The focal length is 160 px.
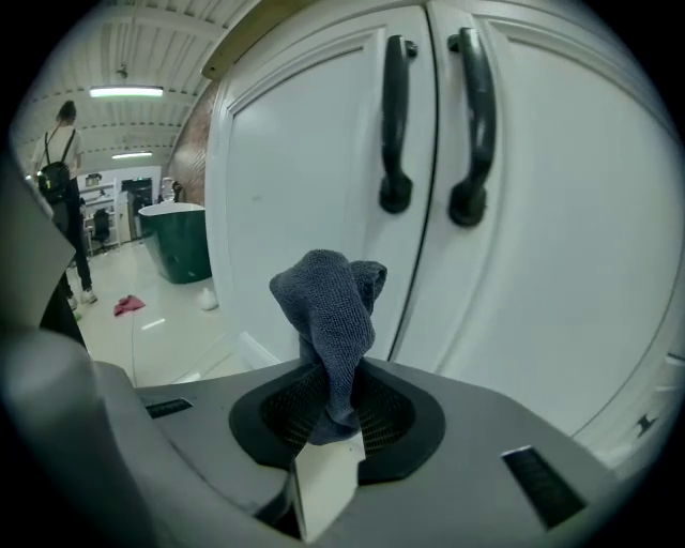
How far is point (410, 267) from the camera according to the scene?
0.353 ft

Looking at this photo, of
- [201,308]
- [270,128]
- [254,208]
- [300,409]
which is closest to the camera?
[300,409]

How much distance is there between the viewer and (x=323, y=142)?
0.11 meters

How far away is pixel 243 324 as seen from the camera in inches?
10.79

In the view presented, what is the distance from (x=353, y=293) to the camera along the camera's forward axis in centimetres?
7.6

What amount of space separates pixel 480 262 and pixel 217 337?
2.749 feet

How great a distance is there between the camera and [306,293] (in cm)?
7.8

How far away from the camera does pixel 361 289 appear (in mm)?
83

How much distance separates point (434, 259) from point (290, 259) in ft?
0.43

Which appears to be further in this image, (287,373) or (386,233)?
(386,233)

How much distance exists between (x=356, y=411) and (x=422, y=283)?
94 mm

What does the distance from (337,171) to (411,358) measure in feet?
0.54

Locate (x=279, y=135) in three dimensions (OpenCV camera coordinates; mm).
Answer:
(-62, -137, 128)

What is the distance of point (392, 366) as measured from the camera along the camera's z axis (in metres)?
0.08

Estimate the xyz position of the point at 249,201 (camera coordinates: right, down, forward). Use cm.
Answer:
(-11.4, -8.7, 17.7)

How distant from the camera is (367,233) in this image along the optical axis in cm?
11.7

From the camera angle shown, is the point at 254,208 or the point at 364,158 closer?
the point at 364,158
